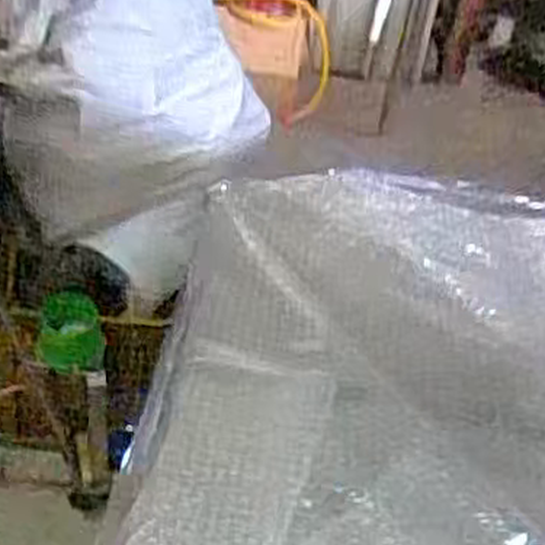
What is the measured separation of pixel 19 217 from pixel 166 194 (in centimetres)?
28.0

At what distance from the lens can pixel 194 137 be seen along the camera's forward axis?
1.732 m

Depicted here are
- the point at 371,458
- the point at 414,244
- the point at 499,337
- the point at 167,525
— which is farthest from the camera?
the point at 414,244

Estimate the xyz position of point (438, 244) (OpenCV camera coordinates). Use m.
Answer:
(0.168, -0.026, 0.983)

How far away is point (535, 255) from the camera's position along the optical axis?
0.992m

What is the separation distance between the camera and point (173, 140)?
171.7 cm

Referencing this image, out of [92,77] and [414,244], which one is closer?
[414,244]

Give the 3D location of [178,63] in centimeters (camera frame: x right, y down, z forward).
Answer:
(-15.6, -34.0, 162.0)

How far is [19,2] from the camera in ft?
5.326

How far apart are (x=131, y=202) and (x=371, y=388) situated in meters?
1.124

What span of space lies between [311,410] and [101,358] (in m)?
0.986

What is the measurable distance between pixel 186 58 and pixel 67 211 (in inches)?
14.84

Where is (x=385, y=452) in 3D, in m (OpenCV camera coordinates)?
(0.082, 0.131, 0.681)

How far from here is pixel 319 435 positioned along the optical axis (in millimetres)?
685

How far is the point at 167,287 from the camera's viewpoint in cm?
180.3

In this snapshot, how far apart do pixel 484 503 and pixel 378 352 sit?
200mm

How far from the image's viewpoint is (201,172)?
1801 mm

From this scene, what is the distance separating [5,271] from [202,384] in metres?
1.018

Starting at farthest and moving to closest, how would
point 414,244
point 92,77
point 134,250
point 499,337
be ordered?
point 134,250
point 92,77
point 414,244
point 499,337

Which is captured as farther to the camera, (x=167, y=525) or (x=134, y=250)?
(x=134, y=250)

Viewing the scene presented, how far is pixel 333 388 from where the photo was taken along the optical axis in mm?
743

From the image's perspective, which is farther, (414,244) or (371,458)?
(414,244)

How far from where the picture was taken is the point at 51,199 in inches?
69.99
